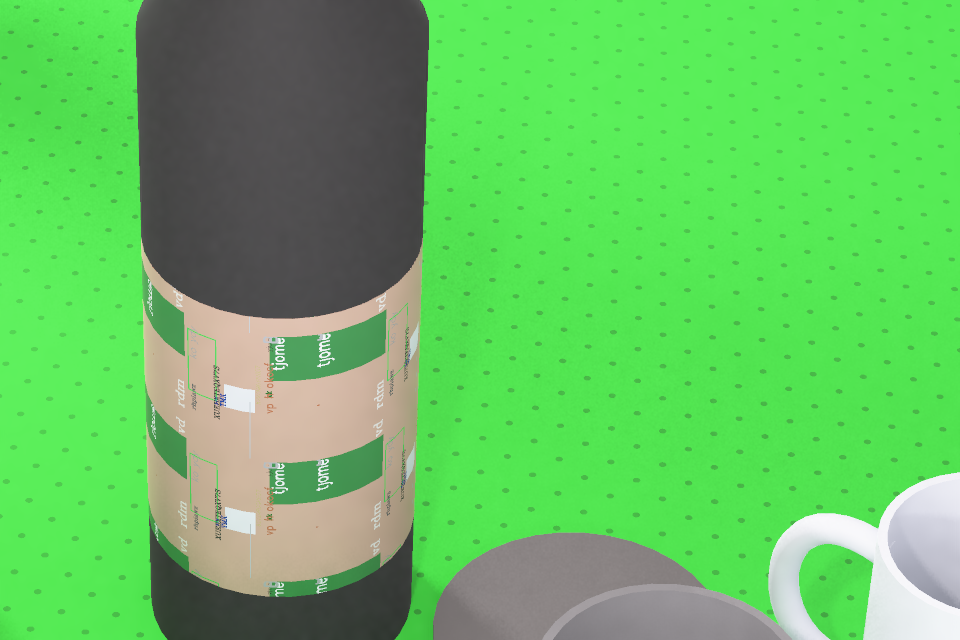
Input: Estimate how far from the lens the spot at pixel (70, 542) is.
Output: 1.275 m, roughly.
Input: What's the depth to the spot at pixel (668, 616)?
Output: That's 1.129 m.
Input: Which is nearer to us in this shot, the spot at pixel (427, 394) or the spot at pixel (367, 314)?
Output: That would be the spot at pixel (367, 314).
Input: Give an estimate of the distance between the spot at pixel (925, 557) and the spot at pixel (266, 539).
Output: Roughly 0.211 m.
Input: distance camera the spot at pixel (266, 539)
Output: About 1.183 m.
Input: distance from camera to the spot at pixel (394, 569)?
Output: The spot at pixel (394, 569) sits about 1.221 m away.
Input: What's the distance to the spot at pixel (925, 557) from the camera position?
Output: The spot at pixel (925, 557) sits about 1.191 m away.
